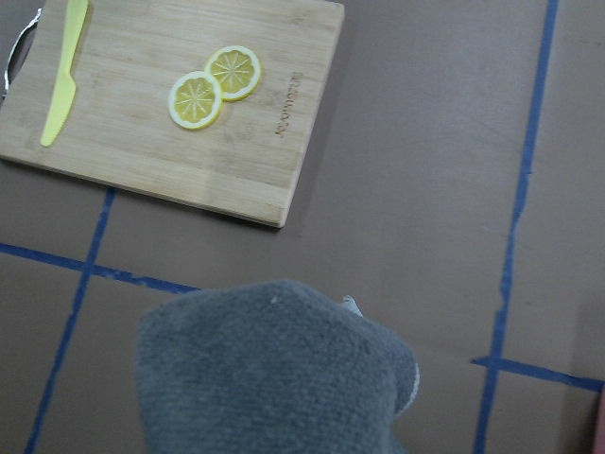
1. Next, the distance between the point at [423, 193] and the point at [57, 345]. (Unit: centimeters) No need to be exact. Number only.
39
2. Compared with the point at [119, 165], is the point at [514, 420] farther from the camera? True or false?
false
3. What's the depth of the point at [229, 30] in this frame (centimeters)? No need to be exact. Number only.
46
